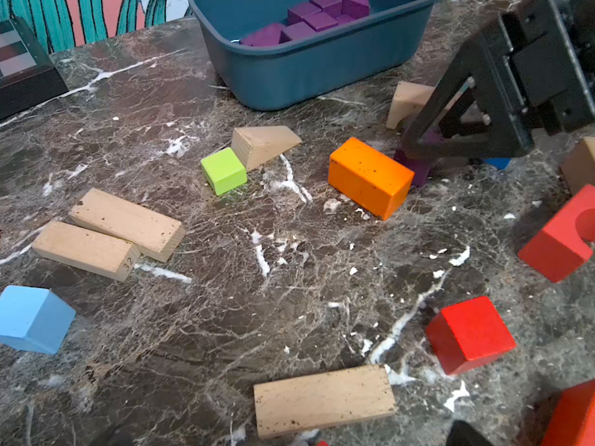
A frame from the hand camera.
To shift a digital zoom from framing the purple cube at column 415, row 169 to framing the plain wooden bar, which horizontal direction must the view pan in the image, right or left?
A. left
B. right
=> A. left
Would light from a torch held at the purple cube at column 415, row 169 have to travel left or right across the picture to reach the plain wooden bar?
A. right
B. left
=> B. left
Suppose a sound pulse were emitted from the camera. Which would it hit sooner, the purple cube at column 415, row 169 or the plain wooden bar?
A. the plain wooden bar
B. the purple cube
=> A. the plain wooden bar
